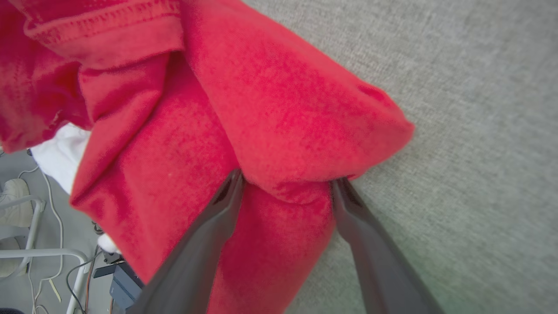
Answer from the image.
depth reading for the surface at x=435, y=274: 7.2 cm
depth to the surface at x=431, y=153: 7.0 cm
camera depth of the surface at x=453, y=270: 6.9 cm
the surface at x=461, y=147 distance from lens: 6.6 cm
camera-to-surface at x=413, y=215 distance: 7.4 cm
